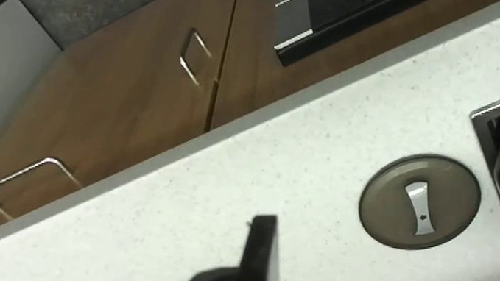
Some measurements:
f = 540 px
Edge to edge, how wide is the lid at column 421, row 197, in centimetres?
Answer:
11.1 centimetres
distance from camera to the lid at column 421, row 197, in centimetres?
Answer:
48.2 centimetres
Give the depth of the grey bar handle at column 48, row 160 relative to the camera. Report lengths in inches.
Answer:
23.3 inches
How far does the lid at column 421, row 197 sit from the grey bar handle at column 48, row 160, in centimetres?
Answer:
40.5 centimetres
